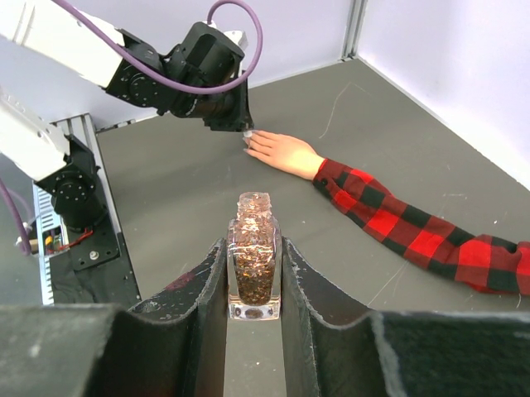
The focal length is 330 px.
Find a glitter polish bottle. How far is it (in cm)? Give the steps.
Pixel: (254, 236)
Edge pixels: (254, 192), (254, 319)
Apparent size = 319 - 192 = 127 px
Real size ≈ 4.9 cm
Depth = focal length · real size / apparent size = 330 · 4.9 / 127 = 12.7 cm
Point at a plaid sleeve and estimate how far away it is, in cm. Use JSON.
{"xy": [490, 264], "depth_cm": 44.6}
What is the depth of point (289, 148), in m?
0.624
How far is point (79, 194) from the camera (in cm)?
46.9
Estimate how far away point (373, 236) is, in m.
0.540
